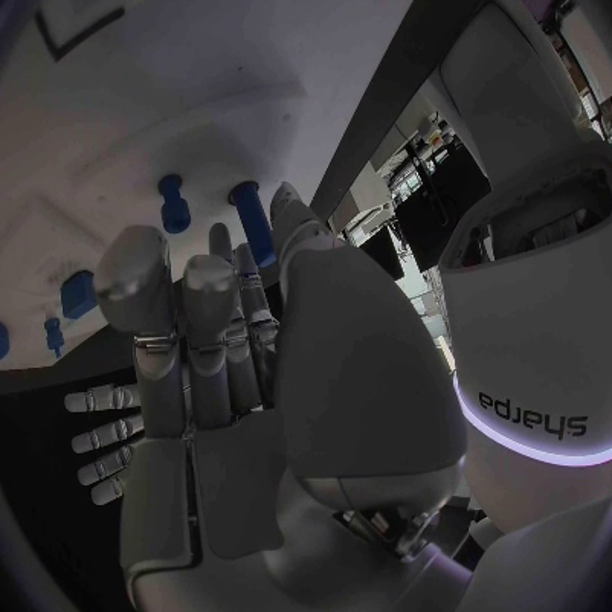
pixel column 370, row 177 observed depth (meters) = 1.289
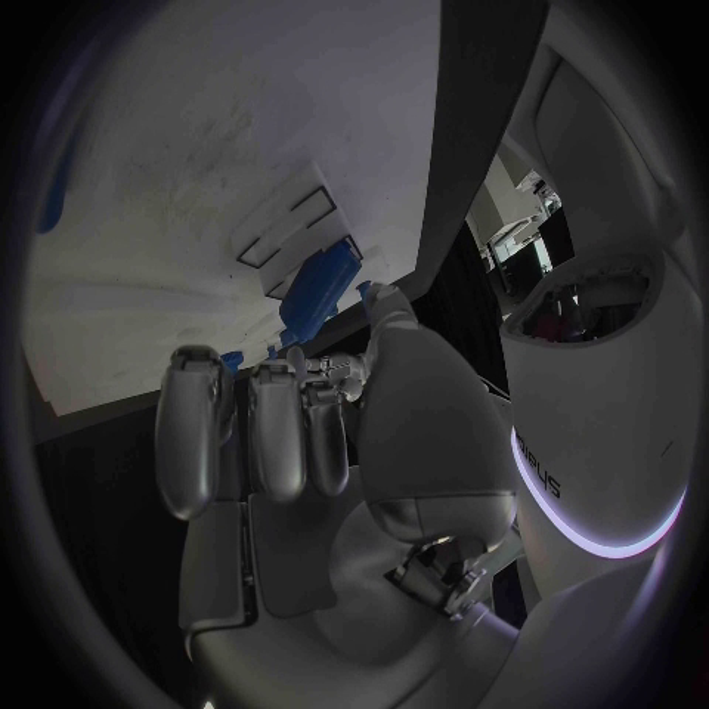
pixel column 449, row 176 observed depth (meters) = 0.119
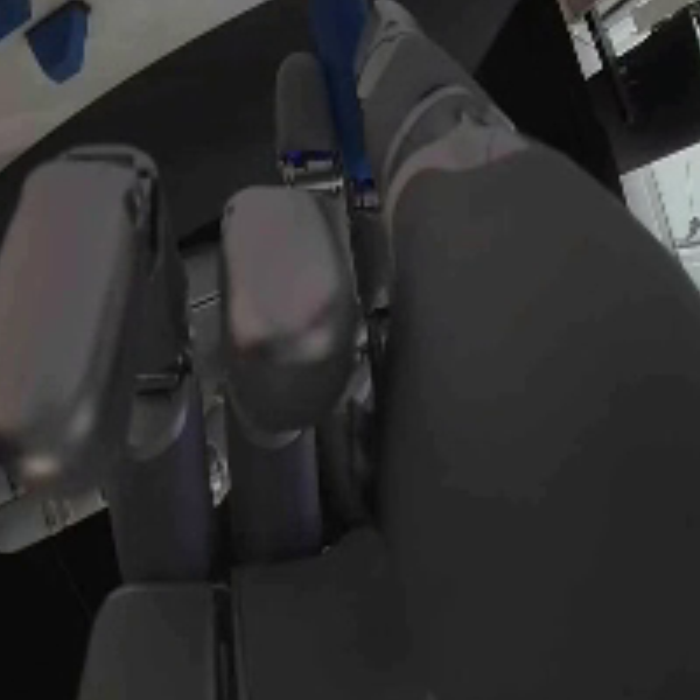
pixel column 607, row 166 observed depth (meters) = 1.094
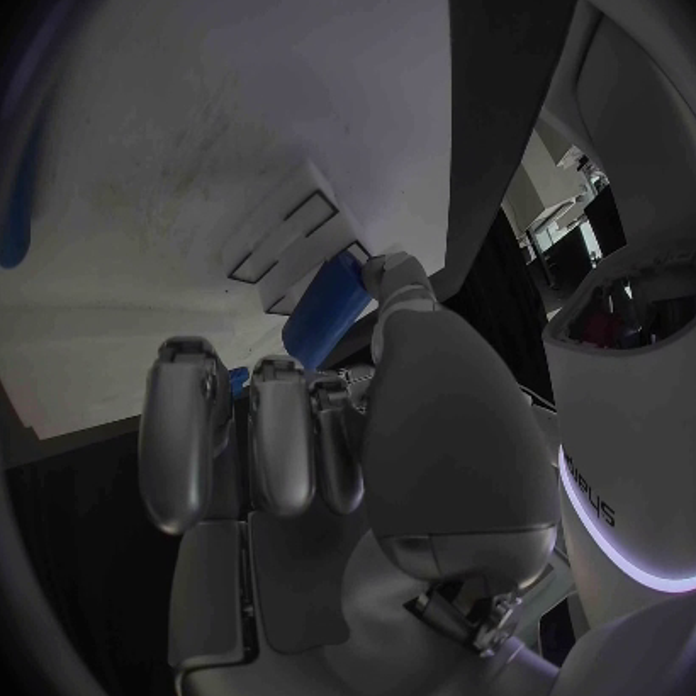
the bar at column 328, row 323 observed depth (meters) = 0.126
